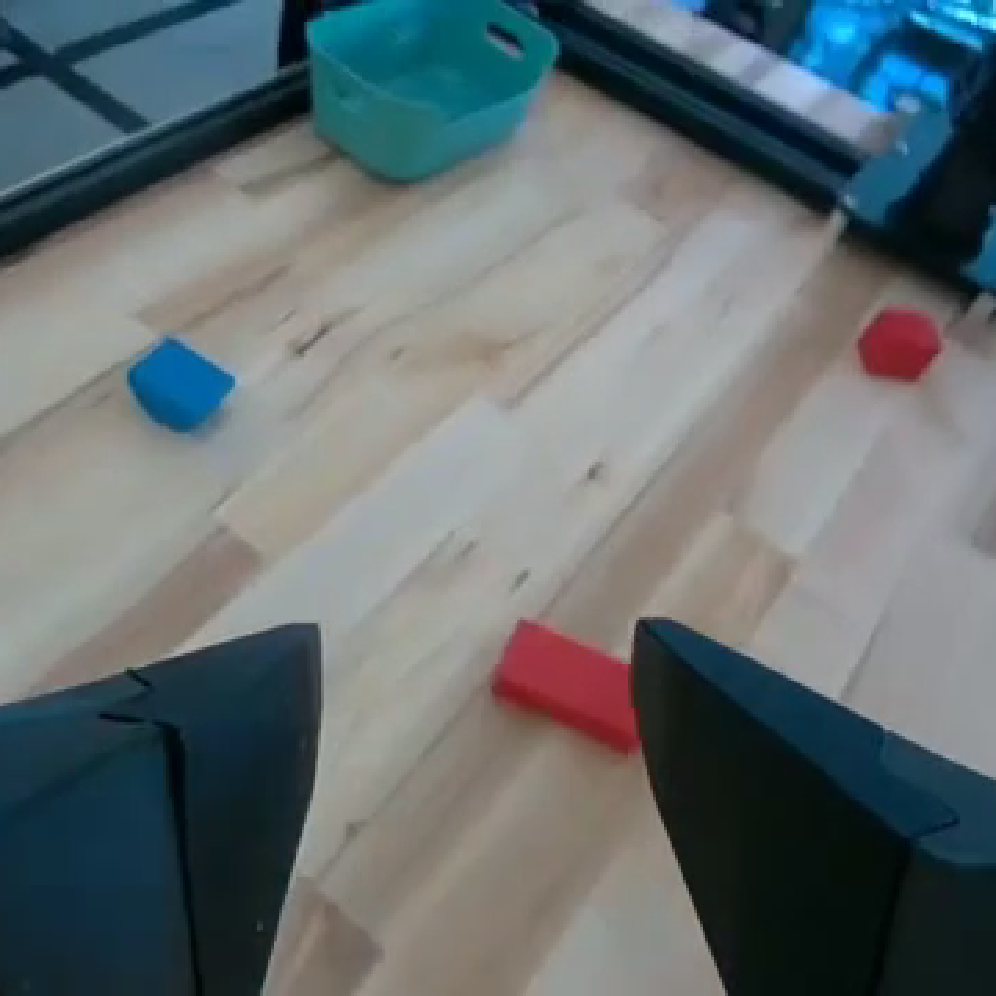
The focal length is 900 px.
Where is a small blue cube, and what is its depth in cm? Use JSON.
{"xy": [181, 385], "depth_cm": 40.6}
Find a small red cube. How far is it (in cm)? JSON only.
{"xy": [897, 344], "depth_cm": 51.2}
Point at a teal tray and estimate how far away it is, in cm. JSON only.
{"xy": [430, 78], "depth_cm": 62.2}
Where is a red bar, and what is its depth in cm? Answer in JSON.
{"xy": [568, 687], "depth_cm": 35.6}
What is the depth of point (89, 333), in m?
0.442
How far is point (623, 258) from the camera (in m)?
0.551
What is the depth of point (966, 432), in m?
0.508
